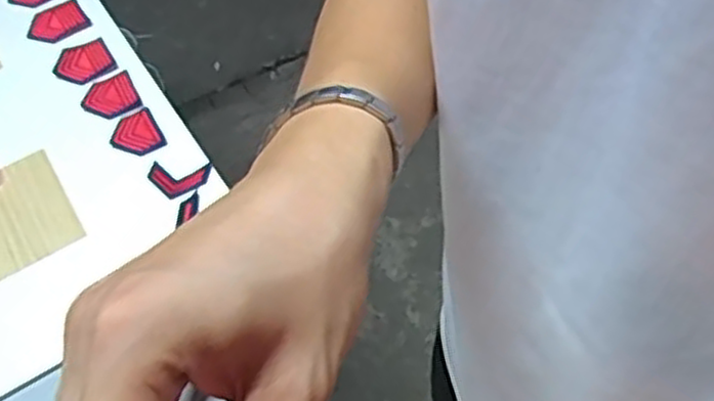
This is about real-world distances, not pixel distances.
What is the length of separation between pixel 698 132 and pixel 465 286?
0.210 m

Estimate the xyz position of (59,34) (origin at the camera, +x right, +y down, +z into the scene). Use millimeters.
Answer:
(-364, -204, 942)

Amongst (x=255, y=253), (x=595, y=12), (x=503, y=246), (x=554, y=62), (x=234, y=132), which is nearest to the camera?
(x=255, y=253)

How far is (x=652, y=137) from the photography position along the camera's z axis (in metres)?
0.246

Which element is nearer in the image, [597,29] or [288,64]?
[597,29]

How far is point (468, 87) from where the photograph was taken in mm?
323

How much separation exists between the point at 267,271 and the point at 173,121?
657mm

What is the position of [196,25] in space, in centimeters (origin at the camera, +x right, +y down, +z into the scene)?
(-41.0, -44.9, 195.7)

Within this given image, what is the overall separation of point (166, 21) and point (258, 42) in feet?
0.825

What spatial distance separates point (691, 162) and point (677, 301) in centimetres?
6.2

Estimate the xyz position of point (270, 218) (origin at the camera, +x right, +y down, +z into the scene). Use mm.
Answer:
(-25, 5, 223)

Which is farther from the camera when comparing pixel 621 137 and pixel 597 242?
pixel 597 242

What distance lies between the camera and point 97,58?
2.964 ft

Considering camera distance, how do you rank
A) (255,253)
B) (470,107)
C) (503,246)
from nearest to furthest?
(255,253)
(470,107)
(503,246)

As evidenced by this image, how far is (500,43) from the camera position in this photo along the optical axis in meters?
0.294

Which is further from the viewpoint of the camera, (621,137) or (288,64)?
(288,64)

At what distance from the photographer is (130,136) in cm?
82.4

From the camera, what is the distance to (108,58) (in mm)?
901

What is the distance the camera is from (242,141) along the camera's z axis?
1.695 m

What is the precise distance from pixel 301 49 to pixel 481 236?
1.575 m

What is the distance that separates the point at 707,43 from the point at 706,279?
0.292 ft

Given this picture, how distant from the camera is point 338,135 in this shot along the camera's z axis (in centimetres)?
26.2

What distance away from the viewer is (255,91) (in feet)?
5.920
